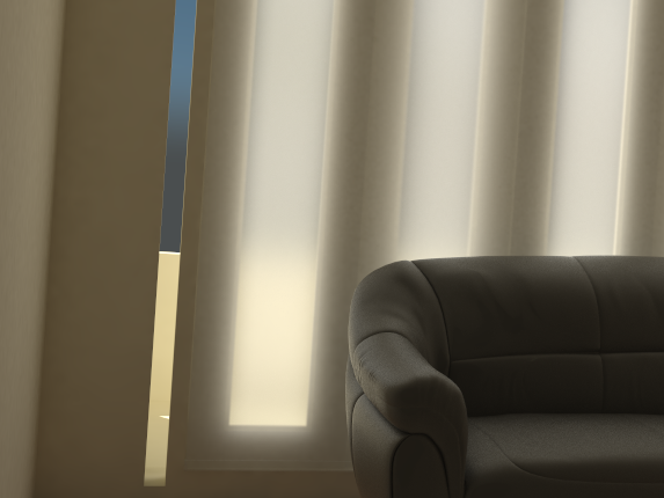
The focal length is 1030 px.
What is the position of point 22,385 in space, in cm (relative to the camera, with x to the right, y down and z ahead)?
(-87, 38, 296)

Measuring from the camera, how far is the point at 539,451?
2721 millimetres

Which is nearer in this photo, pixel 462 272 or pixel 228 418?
pixel 462 272

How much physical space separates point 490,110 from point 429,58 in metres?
0.29

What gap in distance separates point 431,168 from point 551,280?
598 millimetres

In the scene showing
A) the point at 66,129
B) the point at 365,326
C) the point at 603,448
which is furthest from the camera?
the point at 66,129

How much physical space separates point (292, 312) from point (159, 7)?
1.12 meters

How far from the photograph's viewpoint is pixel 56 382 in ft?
11.4

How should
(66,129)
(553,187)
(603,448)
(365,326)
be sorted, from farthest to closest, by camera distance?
(553,187), (66,129), (365,326), (603,448)

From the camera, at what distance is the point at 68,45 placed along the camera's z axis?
339 cm

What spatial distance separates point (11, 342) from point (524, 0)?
6.85 ft

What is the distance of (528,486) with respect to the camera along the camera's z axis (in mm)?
2631

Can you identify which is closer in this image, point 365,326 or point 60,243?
point 365,326

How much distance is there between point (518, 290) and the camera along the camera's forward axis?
3.28m

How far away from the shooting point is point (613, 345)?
330 cm

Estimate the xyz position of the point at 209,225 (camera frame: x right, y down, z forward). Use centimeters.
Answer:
(-41, -8, 349)

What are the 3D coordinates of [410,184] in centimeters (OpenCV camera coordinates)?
(28, -23, 359)

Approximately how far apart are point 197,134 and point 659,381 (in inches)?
68.0

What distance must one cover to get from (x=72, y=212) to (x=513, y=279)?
146 centimetres

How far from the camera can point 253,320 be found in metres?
3.54

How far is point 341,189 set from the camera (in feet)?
11.6

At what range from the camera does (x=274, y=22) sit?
3465 mm

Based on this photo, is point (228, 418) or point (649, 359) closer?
point (649, 359)
